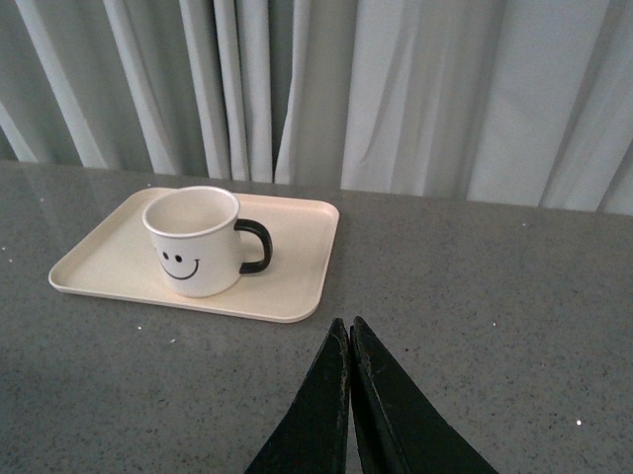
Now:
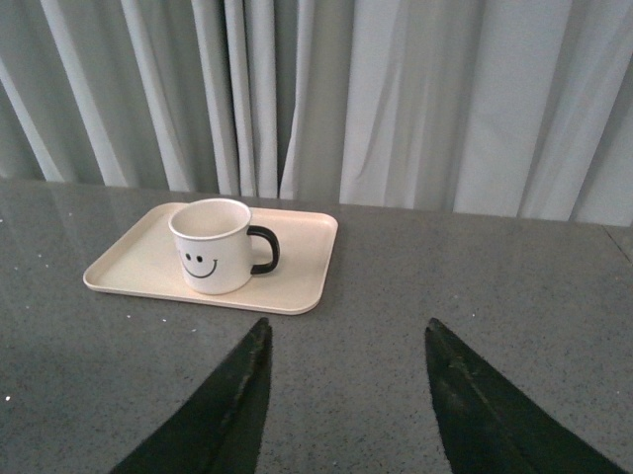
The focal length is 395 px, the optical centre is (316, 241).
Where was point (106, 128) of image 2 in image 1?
[80, 103]
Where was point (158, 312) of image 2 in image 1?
[133, 318]
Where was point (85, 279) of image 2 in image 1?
[51, 279]
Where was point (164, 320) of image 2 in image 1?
[139, 328]
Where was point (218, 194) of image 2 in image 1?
[206, 177]
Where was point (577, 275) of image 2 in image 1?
[609, 275]
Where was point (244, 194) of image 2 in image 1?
[236, 177]
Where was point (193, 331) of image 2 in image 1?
[172, 342]
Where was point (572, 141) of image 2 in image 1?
[609, 122]
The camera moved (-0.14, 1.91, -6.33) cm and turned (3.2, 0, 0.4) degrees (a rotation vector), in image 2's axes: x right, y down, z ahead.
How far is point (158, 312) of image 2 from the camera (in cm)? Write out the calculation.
Match in image 1: (133, 318)
Lens distortion: small
Without the rotation = (133, 318) rotated by (-3.2, 0, -0.4) degrees = (131, 342)
Parallax in y = 342 - 312 = 30 px
Pixels from centre = 342 - 241 = 101 px
Depth = (focal length * move down - pixels from centre * move ahead) / parallax = (395 * 1.91 - 101 * (-6.33)) / 30 = (754.45 - (-639.33)) / 30 = 1393.78 / 30 = 46.5 cm
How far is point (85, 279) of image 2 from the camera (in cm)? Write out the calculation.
Match in image 1: (51, 279)
Lens distortion: small
Without the rotation = (51, 279) rotated by (-3.2, 0, -0.4) degrees = (49, 303)
Parallax in x = 49 - 85 = -36 px
Pixels from centre = 49 - 316 = -267 px
Depth = (focal length * move right - pixels from centre * move ahead) / parallax = (395 * (-0.14) - (-267) * (-6.33)) / (-36) = (-55.3 - 1690.11) / (-36) = -1745.41 / (-36) = 48.5 cm
